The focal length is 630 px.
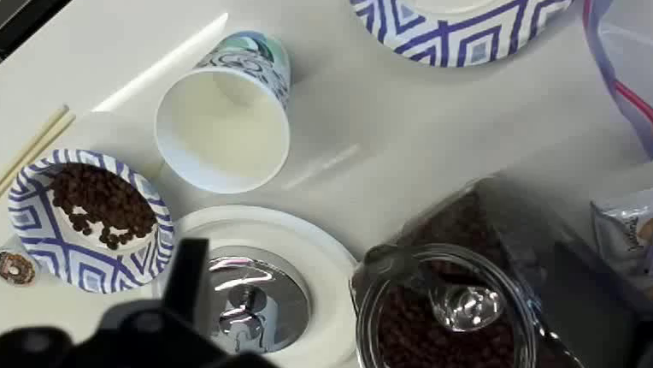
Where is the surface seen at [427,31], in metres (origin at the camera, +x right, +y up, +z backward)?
(0.067, 0.104, -0.439)

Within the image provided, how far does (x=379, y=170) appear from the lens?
529mm

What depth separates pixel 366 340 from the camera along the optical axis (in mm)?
454

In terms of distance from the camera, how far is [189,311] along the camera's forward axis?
123 mm

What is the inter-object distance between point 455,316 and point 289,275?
194 mm

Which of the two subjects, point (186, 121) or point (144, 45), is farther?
point (144, 45)

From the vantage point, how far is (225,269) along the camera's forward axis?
59.2cm

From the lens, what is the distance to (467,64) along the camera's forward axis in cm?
43.3

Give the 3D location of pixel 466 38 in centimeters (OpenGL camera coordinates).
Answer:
(9.2, 9.7, -43.6)

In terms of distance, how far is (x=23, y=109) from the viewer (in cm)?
52.5

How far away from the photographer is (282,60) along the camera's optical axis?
1.455ft

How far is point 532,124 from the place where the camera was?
1.630 feet

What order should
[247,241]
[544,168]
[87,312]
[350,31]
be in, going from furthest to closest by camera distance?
[87,312]
[247,241]
[544,168]
[350,31]

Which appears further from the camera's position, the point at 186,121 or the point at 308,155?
the point at 308,155

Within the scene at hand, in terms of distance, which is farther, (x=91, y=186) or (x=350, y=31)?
(x=91, y=186)

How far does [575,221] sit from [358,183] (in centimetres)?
18.0

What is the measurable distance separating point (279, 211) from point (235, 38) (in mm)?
163

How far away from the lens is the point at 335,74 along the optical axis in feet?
1.593

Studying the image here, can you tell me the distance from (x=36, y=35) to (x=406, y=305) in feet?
1.170

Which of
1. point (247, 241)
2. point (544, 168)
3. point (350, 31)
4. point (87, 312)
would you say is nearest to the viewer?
point (350, 31)

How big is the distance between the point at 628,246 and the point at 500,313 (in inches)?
6.77

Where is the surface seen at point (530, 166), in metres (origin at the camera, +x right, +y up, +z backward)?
(0.159, 0.014, -0.516)

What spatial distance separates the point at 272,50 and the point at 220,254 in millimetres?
224
